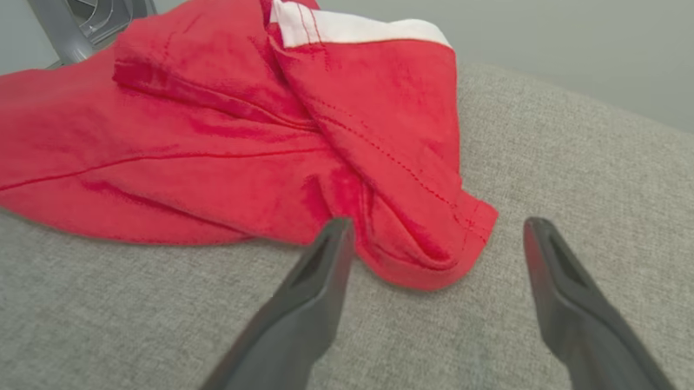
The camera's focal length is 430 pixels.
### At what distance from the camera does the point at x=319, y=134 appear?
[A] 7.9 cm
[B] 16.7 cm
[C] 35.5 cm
B

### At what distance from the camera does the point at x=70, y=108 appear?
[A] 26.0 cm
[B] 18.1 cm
B

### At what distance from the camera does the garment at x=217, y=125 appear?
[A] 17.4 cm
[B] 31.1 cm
A

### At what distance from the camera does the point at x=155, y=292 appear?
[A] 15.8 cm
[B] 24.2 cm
A

